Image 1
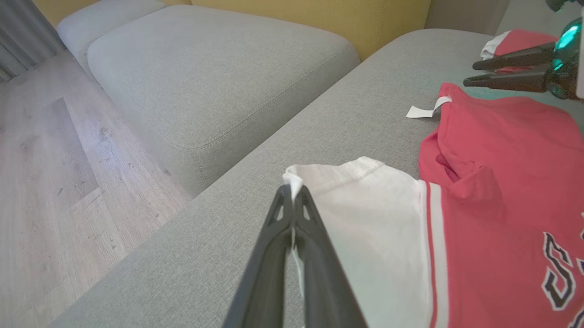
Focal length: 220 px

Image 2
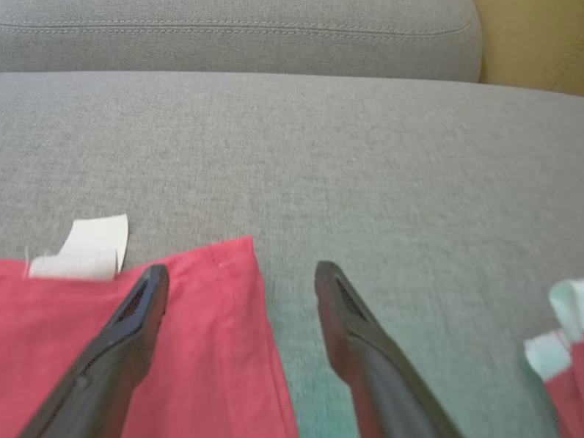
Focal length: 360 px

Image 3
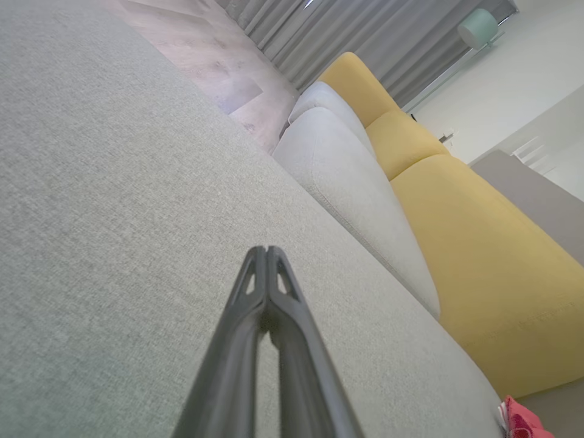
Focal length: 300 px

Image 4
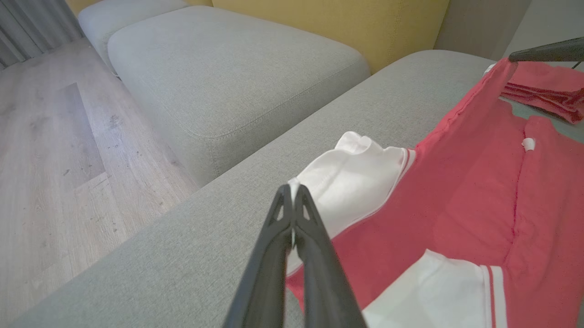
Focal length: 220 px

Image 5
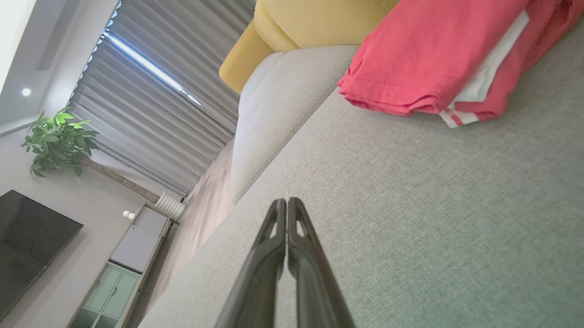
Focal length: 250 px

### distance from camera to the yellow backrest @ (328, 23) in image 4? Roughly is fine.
The camera is 70 cm from the yellow backrest @ (328, 23) in image 4.

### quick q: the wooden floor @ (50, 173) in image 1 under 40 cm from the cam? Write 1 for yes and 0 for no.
0

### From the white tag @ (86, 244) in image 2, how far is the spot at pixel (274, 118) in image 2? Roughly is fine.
Around 13 cm, point to point.

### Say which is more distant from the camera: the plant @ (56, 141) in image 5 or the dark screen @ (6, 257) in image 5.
That would be the plant.

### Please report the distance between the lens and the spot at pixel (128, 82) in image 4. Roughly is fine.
About 77 cm from the camera.

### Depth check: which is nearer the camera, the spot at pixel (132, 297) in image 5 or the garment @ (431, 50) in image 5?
Closer: the garment @ (431, 50) in image 5

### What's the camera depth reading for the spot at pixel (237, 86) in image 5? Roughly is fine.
Roughly 274 cm.

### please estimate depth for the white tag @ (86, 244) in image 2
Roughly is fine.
It's roughly 14 cm from the lens.

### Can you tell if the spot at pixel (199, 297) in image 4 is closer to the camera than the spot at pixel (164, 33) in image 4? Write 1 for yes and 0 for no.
1

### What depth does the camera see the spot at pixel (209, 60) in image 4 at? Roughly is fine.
It's roughly 60 cm from the lens.

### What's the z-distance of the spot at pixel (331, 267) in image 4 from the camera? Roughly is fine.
Approximately 6 cm.

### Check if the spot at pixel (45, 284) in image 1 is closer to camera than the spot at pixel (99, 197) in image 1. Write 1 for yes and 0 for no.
1

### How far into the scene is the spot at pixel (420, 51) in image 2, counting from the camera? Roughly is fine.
Depth: 37 cm.

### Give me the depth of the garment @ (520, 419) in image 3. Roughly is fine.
I'd say 43 cm.

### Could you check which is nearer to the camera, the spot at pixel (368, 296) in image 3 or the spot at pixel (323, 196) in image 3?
The spot at pixel (368, 296) in image 3, I think.

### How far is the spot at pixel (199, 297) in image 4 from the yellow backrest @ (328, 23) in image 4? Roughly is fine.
Roughly 80 cm in a straight line.

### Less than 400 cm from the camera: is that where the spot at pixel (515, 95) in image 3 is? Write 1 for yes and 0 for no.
1

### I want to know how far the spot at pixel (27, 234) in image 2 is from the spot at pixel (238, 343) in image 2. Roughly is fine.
My estimate is 11 cm.

